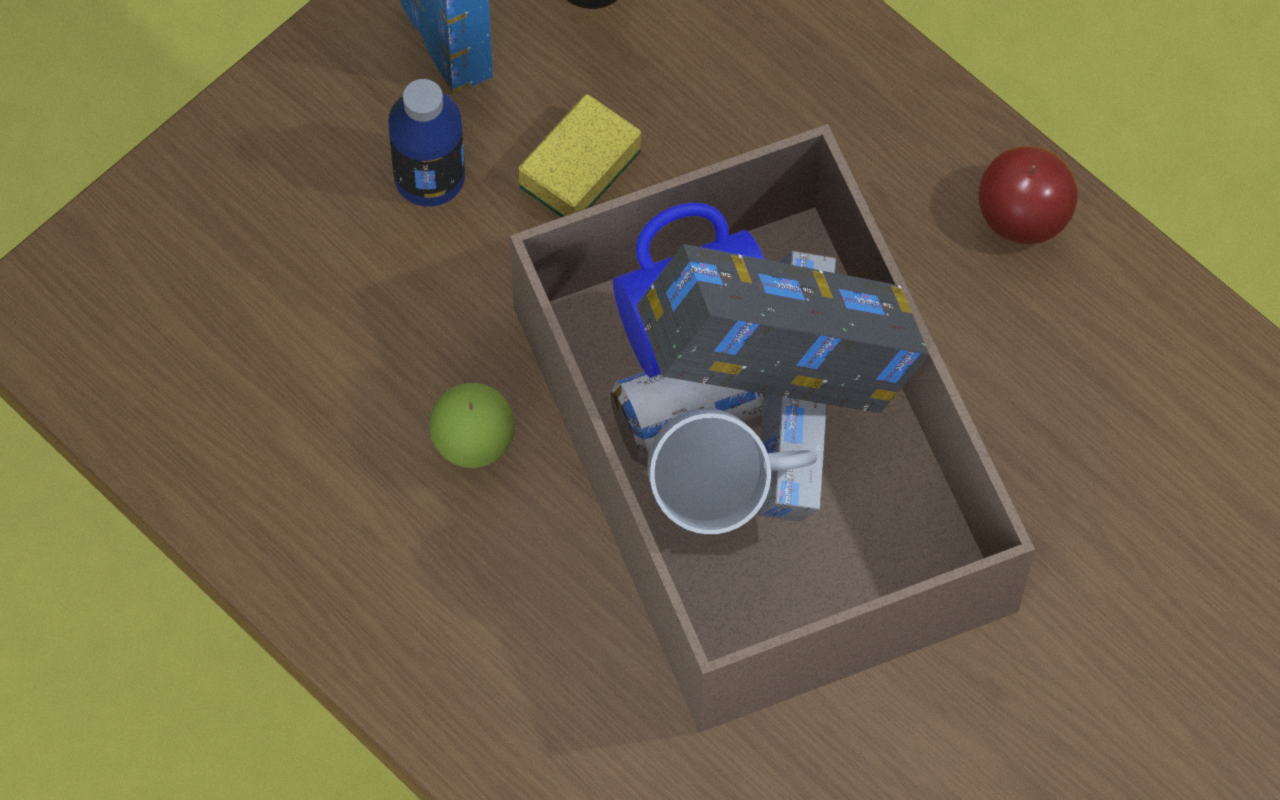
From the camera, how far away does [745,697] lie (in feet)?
9.127

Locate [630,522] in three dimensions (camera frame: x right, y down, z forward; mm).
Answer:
(-7, 90, 2777)

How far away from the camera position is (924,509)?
2.887 metres

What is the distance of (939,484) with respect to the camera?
289.6 centimetres

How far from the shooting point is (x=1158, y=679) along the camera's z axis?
9.292 feet

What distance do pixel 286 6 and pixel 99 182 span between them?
922 millimetres

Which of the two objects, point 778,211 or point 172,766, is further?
point 172,766

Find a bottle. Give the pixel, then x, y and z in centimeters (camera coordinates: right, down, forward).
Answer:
[426,145], at (-16.4, -19.6, 291.6)

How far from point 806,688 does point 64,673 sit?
1.013 meters

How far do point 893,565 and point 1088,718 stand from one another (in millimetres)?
187

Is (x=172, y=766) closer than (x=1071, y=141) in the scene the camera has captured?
Yes

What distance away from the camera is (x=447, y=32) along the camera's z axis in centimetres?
295.6

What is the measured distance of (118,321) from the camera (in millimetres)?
2952

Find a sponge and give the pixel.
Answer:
(580,158)

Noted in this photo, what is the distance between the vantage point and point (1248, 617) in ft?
9.365

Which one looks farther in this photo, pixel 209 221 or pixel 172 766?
pixel 172 766

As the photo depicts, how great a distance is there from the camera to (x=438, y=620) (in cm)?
284.7

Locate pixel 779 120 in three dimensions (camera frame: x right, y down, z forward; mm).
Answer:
(112, -224, 3035)

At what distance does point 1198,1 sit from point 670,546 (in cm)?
128.5
